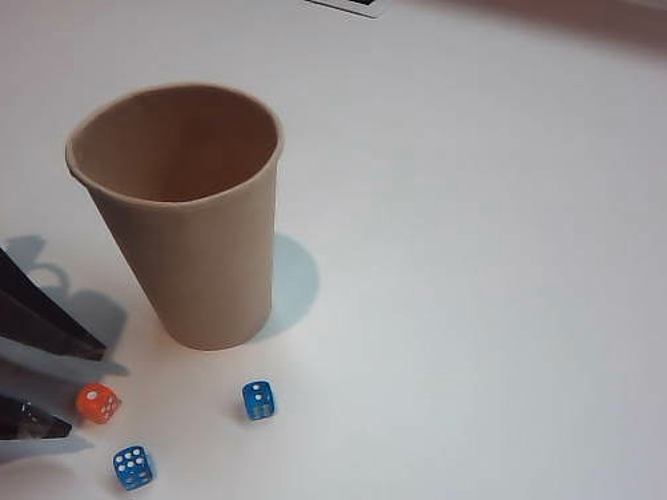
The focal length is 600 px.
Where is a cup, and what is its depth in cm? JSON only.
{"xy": [176, 160], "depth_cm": 25.9}
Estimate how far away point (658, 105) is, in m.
0.382
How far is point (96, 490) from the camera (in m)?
0.234
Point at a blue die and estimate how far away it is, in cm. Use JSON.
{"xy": [258, 398], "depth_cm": 24.3}
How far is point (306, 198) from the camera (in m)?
0.338
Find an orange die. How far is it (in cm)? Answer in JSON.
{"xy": [99, 402], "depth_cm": 24.8}
